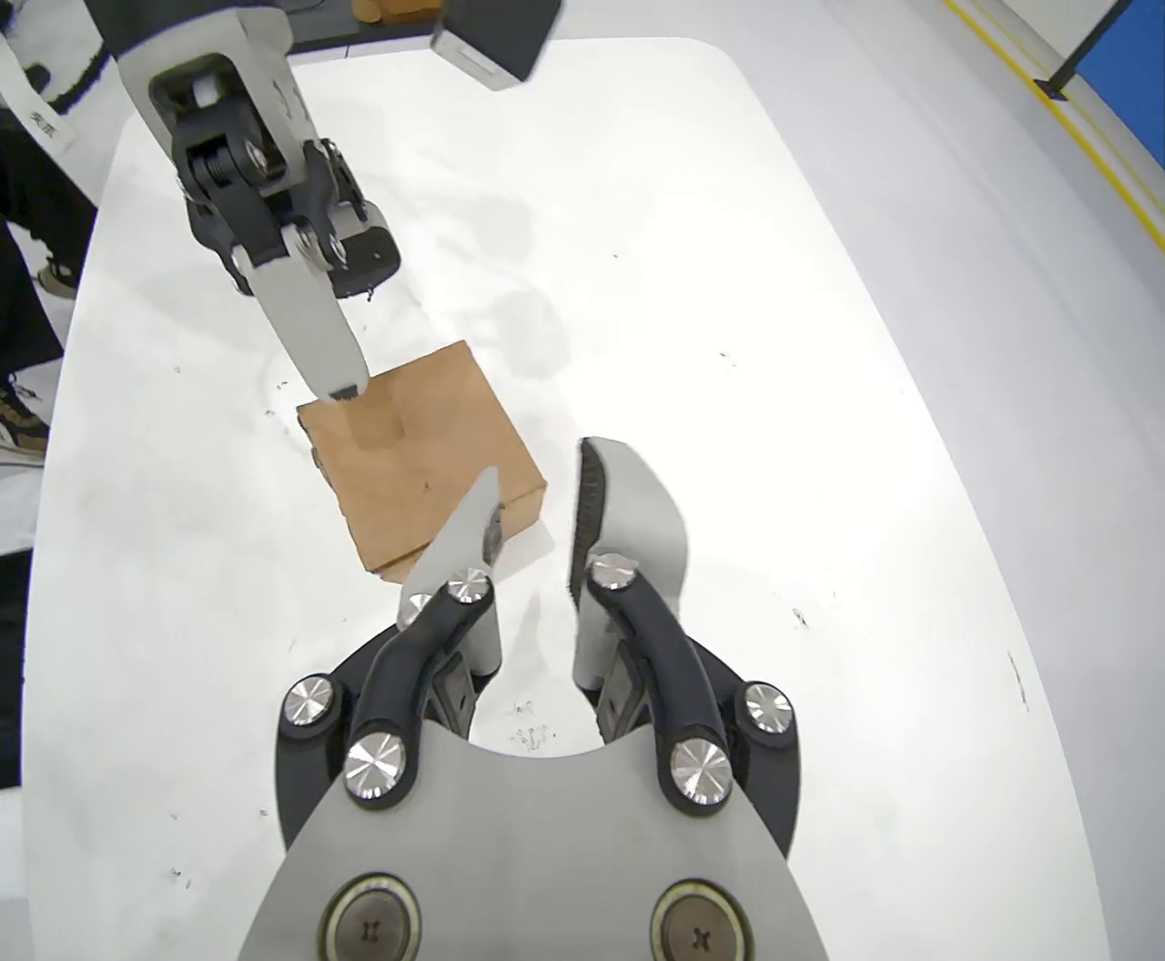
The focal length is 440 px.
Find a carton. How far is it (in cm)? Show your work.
Pixel: (426, 463)
Edge pixels: (338, 500), (512, 425)
Span in the image = √((512 - 338)² + (500 - 425)²) = 189 px
Physical span ≈ 7.7 cm
Distance from the camera = focal length · physical span / span in the image = 440 · 7.7 / 189 = 17.9 cm
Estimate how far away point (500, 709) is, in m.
0.230
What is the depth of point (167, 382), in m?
0.283
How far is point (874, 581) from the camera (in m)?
0.258
